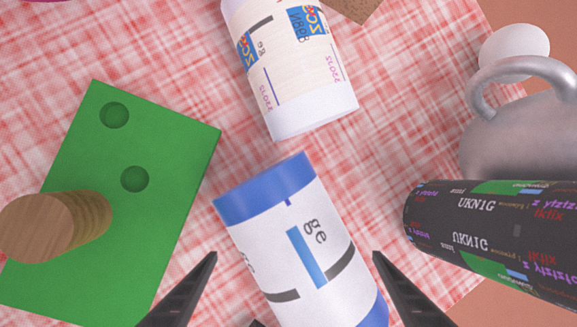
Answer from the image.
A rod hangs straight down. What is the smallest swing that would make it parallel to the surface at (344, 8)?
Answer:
0°
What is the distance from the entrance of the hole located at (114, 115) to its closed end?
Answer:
8 mm
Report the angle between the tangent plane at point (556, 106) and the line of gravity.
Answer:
1°
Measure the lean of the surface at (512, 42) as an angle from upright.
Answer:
42°
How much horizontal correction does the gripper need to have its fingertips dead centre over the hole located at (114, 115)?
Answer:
118 mm
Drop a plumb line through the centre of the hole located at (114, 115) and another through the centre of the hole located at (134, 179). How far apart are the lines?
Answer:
38 mm
